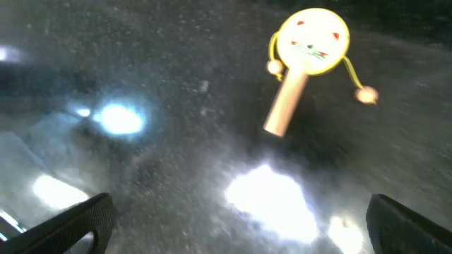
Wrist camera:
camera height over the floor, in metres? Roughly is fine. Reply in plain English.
The camera is at 0.20 metres.
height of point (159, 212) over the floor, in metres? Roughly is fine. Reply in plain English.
Its height is 0.00 metres.
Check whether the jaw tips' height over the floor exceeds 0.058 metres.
Yes.
